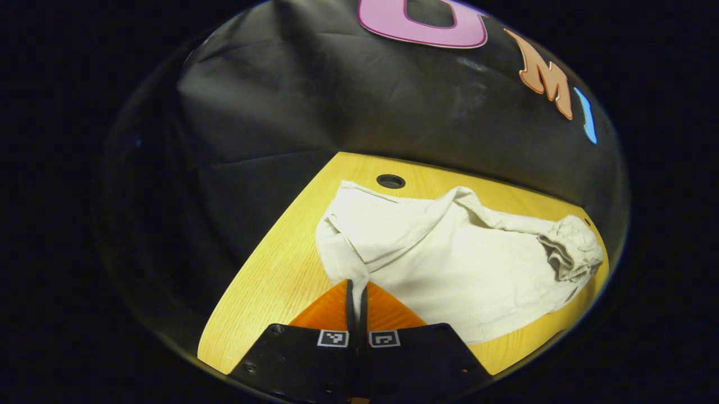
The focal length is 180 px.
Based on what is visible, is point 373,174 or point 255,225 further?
point 255,225

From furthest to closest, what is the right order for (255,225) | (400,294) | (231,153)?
(255,225)
(231,153)
(400,294)

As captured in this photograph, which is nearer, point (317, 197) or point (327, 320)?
point (327, 320)

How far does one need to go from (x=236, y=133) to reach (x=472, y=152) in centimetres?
55.1

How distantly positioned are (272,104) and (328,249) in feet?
1.170

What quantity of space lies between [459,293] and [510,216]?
0.185 meters

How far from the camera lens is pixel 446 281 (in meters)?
0.149

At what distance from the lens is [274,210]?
0.460 metres

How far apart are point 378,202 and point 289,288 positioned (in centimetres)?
16.9

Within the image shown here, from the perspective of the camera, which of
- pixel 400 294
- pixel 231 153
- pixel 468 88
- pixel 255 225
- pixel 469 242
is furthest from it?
pixel 255 225

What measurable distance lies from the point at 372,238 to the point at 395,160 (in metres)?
0.284

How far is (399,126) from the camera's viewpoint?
348 millimetres

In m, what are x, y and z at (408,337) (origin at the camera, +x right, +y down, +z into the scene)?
(0.023, 0.071, 0.060)

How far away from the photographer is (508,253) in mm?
170

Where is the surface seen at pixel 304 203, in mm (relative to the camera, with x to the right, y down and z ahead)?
(-81, -3, 260)

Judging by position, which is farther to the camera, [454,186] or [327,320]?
[454,186]

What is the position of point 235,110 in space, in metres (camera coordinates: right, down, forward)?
(-0.271, -0.235, 0.272)

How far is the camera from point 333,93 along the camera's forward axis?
307mm

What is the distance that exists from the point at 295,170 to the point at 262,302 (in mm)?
352

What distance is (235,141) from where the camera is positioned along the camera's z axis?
1.036 ft

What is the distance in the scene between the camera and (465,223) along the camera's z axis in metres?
0.217

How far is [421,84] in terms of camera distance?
0.268m

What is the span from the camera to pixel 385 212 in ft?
0.729
